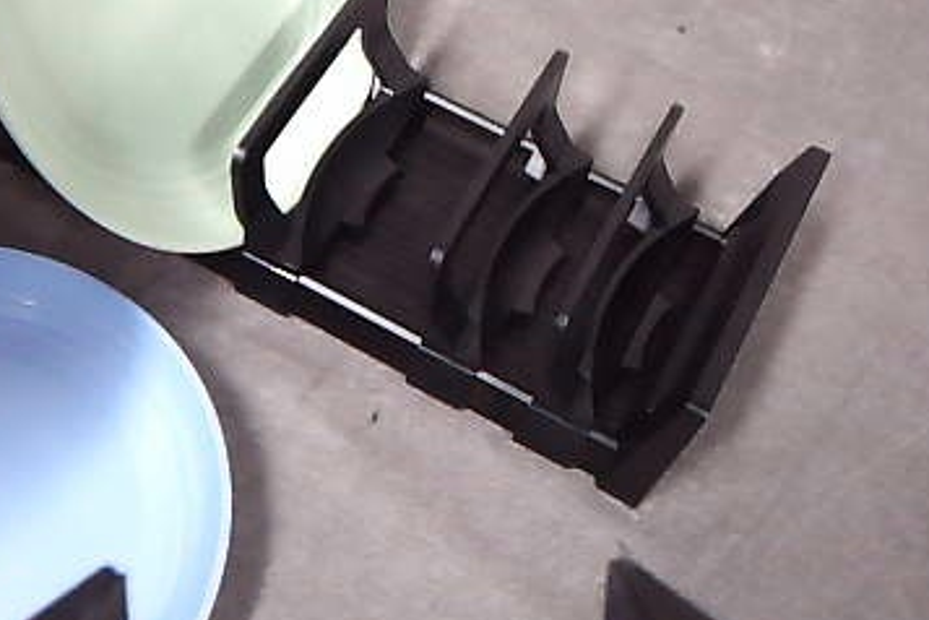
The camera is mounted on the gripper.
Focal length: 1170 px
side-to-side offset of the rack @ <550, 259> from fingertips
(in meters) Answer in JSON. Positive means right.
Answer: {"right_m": 0.071}
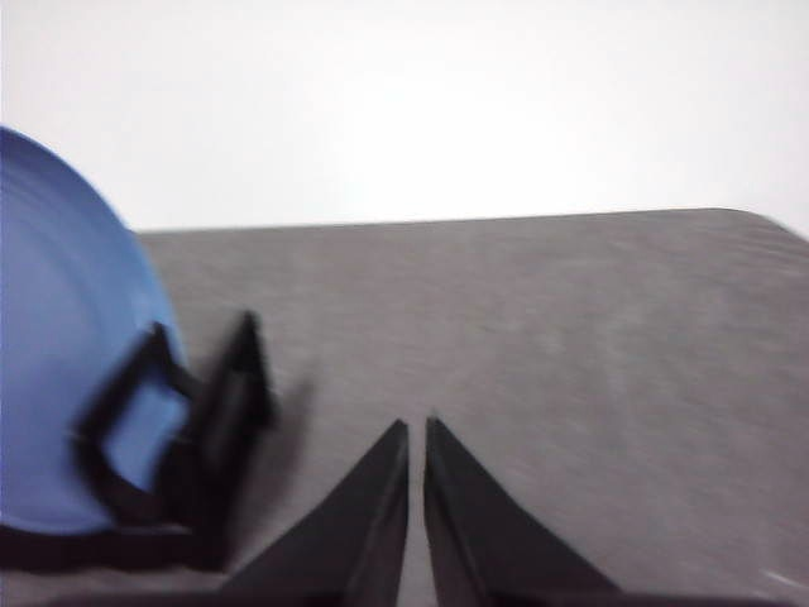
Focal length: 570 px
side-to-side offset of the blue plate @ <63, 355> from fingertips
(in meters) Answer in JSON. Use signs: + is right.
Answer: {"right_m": -0.189}
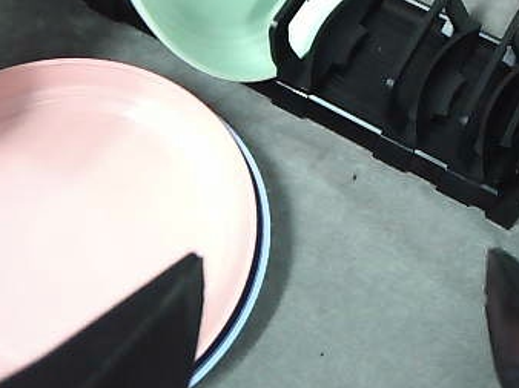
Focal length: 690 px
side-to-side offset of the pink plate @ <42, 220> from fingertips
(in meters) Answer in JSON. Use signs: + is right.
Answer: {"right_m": -0.174}
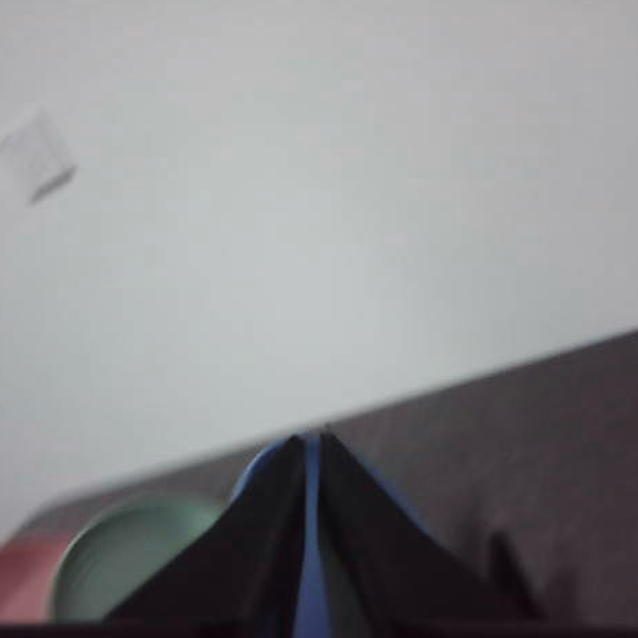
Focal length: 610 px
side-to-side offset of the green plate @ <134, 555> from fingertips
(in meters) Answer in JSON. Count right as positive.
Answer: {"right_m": -0.131}
